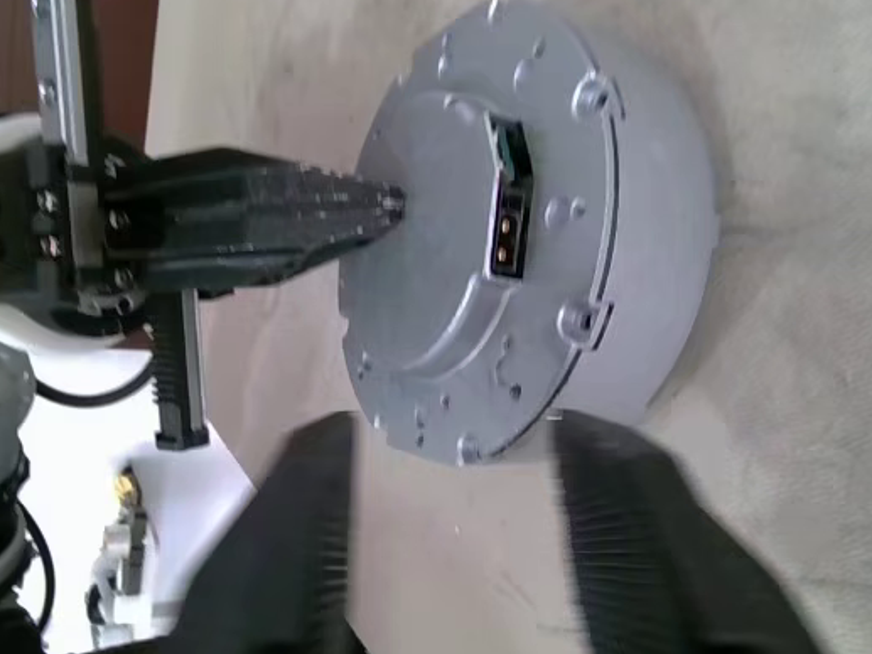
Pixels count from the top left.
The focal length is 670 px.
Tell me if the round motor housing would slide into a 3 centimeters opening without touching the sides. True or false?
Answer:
false
